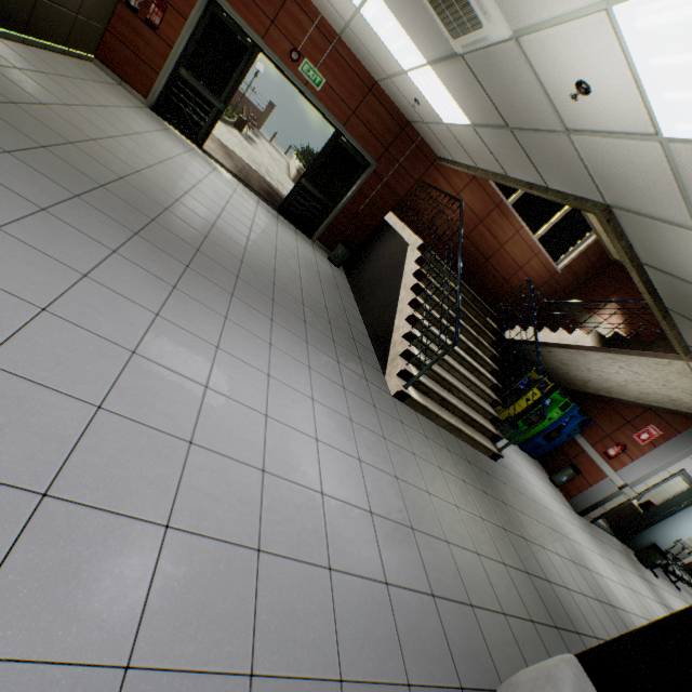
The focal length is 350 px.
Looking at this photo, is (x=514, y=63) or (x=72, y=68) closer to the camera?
(x=514, y=63)

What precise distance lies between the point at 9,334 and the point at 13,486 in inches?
32.4

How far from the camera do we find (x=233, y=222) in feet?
17.5

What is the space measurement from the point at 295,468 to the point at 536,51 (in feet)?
12.1

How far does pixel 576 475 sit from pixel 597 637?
15.4 feet

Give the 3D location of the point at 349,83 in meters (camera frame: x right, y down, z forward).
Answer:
(0.08, -5.20, 6.86)

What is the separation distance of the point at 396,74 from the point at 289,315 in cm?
457

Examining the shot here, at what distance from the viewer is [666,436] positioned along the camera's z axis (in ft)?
23.3

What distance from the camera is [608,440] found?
308 inches

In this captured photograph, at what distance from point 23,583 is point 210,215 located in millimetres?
4604

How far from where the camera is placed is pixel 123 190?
3615 millimetres

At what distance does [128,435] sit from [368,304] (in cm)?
557

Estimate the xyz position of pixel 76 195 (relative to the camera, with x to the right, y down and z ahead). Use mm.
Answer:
(-2315, -1294, 2969)

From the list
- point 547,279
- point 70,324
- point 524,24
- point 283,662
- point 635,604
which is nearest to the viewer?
point 283,662

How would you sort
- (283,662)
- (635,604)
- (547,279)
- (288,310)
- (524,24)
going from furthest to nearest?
(547,279) > (635,604) > (288,310) > (524,24) > (283,662)

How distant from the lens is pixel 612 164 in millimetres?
3102

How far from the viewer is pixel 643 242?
12.3 ft

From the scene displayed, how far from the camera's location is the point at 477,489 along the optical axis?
459 cm

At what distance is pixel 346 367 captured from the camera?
4430 mm

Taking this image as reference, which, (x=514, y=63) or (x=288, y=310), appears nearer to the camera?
(x=514, y=63)

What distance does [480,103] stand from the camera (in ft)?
13.6

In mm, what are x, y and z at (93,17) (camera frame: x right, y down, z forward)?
(-3990, -5187, 5469)
